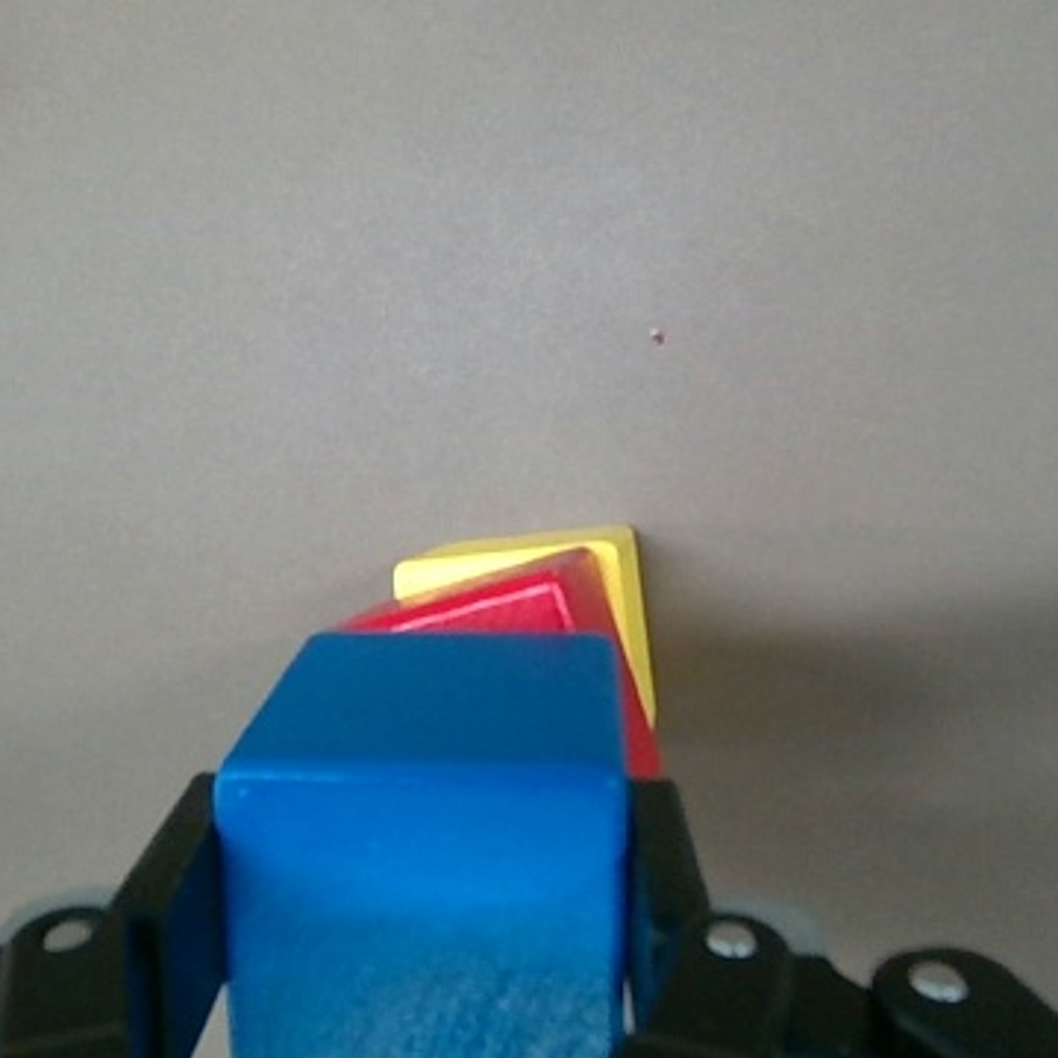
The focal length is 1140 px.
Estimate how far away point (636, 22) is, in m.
0.286
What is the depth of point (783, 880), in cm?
28.0
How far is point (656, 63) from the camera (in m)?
0.286
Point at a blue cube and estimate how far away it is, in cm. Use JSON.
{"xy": [421, 894], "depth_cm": 12.8}
